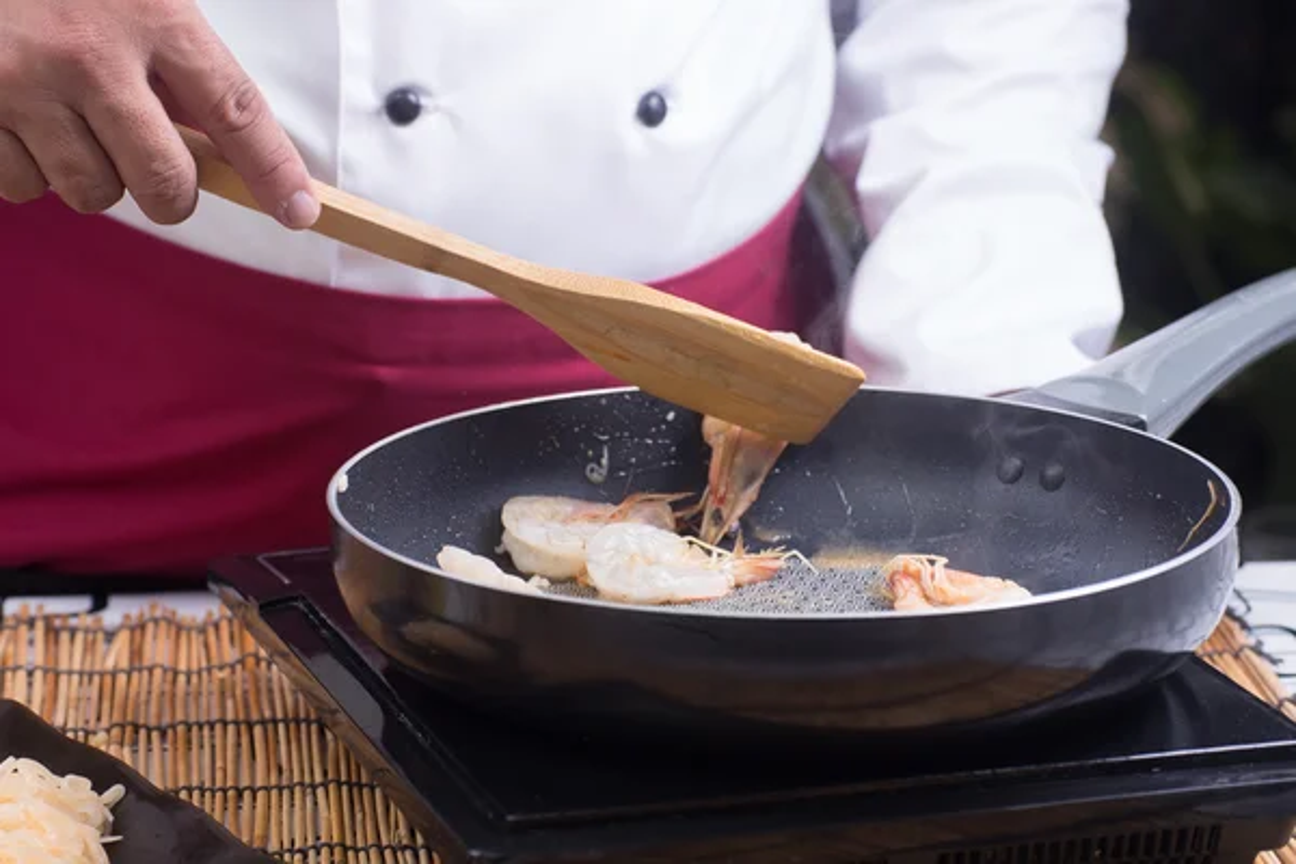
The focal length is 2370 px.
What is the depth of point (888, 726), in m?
0.655
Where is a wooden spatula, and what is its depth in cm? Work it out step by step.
Position in the image: (601, 316)
Opposite edges: (180, 128), (841, 407)
Size in the image = sqrt((841 - 180)^2 + (407 - 128)^2) = 717 px
Actual size: about 24.2 cm
Distance from the camera = focal length * actual size / size in the image = 2370 * 24.2 / 717 = 80.0 cm
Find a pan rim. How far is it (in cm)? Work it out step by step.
Position in the image: (793, 618)
Opposite edges: (333, 515), (1227, 534)
Size in the image = sqrt((1227 - 333)^2 + (534 - 515)^2) = 894 px
Actual size: about 26.0 cm
Distance from the camera = focal length * actual size / size in the image = 2370 * 26.0 / 894 = 68.9 cm
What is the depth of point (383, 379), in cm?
95.0
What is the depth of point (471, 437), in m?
0.843
